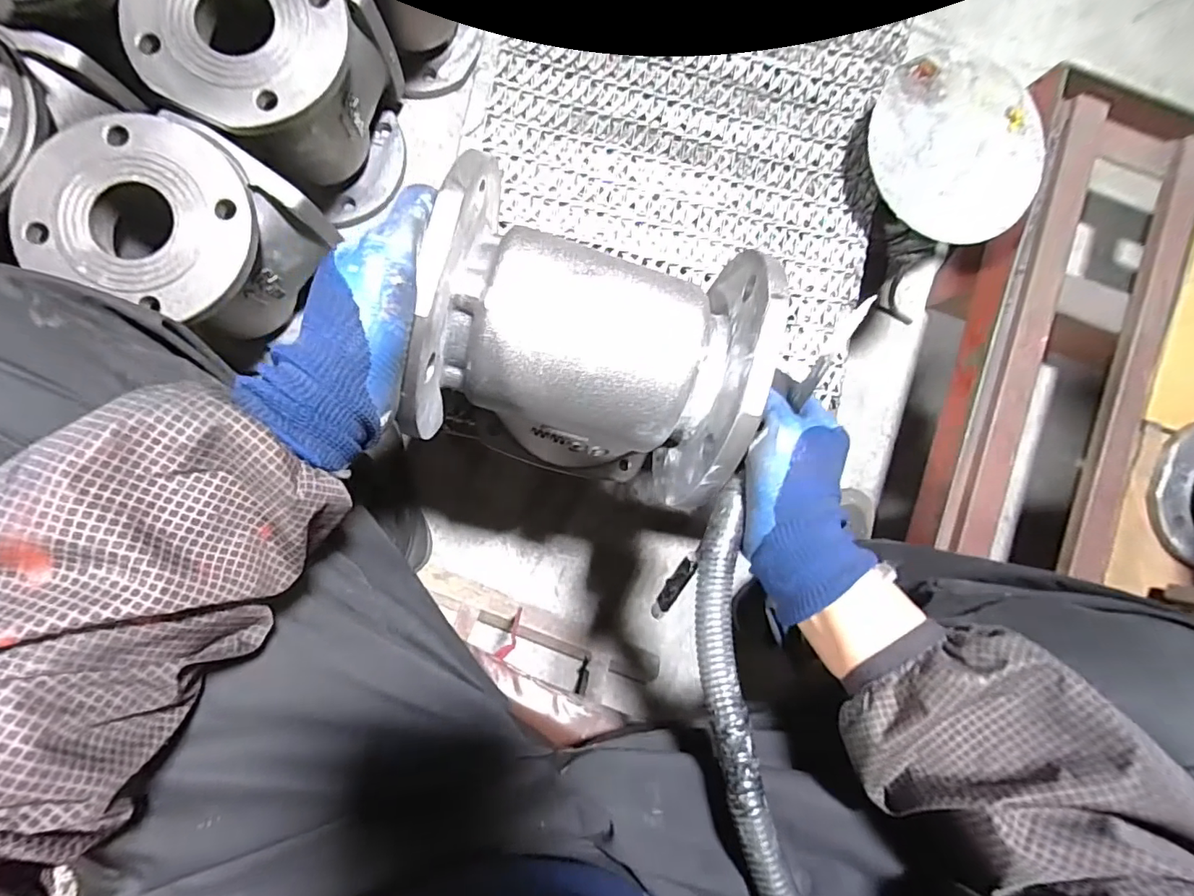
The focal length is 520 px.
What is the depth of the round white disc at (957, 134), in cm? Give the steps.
Edges: (956, 48), (956, 245)
Physical span ~ 17.4 cm
Span in pixels = 245 - 48 = 197 px
Depth = focal length * physical span / span in pixels = 520 * 17.4 / 197 = 45.9 cm
